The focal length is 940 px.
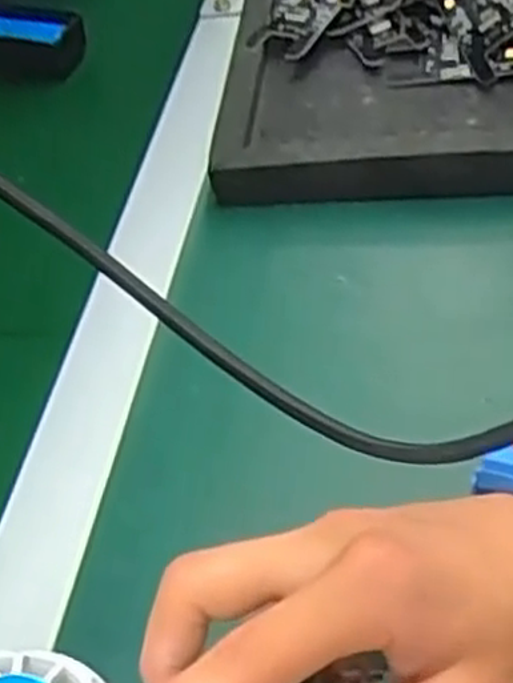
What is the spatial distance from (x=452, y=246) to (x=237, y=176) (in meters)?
0.118

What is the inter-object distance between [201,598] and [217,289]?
232 millimetres

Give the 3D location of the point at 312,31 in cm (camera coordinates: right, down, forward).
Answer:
(3.4, -18.1, 57.9)

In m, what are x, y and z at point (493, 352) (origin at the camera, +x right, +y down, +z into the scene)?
(0.103, 0.005, 0.406)

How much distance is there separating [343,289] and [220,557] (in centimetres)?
21.5

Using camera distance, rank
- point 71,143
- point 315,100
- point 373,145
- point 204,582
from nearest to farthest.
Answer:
point 204,582 → point 373,145 → point 315,100 → point 71,143

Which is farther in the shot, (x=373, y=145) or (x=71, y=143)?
(x=71, y=143)

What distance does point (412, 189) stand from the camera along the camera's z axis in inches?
19.41

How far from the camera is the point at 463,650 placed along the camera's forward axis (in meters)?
0.240

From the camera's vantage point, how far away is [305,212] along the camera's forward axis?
0.502m

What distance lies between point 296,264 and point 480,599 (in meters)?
0.262

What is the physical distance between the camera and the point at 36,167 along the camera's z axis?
747mm

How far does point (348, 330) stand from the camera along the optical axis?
0.440 m

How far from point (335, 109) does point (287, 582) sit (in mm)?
351

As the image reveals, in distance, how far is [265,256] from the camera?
1.605 ft

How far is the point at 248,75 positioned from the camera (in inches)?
22.05

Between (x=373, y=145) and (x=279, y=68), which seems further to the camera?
(x=279, y=68)

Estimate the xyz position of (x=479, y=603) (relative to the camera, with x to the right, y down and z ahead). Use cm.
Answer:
(6.0, 7.0, 24.4)

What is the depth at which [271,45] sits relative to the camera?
58.4 cm

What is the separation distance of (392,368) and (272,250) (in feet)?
0.351

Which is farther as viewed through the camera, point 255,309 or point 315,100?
point 315,100

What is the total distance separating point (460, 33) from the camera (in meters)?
0.555

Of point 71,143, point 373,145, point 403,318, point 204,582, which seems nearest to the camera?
point 204,582
